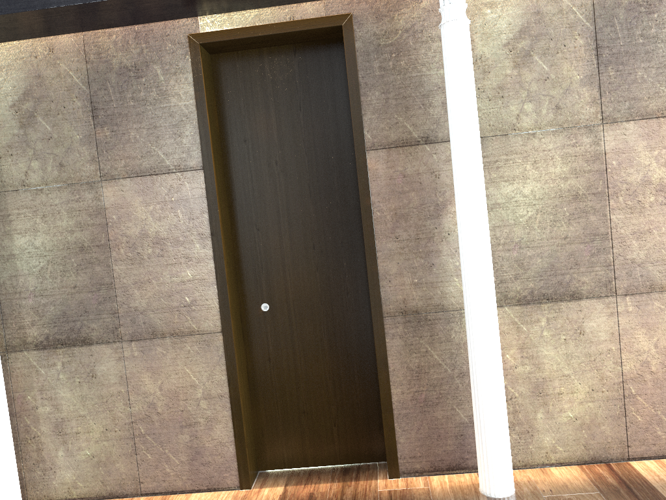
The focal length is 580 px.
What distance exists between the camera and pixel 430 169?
341cm

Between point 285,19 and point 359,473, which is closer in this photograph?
point 285,19

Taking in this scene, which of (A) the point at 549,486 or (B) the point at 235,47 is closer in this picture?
(A) the point at 549,486

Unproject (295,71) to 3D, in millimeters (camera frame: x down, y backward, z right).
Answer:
(-1128, -3659, -237)

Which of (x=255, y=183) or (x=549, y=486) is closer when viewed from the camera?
(x=549, y=486)

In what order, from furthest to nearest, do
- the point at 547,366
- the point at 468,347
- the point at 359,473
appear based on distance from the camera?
the point at 359,473, the point at 547,366, the point at 468,347

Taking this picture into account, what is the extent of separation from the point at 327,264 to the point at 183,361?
108 centimetres

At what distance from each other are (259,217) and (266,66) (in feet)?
3.15

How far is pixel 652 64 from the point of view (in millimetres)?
3292

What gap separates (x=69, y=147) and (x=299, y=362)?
6.46ft

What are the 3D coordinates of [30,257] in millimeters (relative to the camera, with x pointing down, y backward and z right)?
(47, -3605, -1888)

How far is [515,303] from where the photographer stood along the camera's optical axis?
343cm

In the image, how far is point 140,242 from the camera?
11.7ft

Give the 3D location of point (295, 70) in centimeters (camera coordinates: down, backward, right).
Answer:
(-114, -366, -24)

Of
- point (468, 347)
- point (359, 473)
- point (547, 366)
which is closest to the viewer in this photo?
point (468, 347)

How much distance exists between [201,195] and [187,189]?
9cm

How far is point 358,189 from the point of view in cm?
368

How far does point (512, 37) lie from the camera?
10.9 feet

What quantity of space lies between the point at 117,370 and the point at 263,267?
1.11 meters

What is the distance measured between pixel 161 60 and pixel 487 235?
2.18m

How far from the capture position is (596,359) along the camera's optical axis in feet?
11.2

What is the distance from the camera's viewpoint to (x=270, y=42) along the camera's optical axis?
357cm

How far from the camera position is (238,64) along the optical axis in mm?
3680
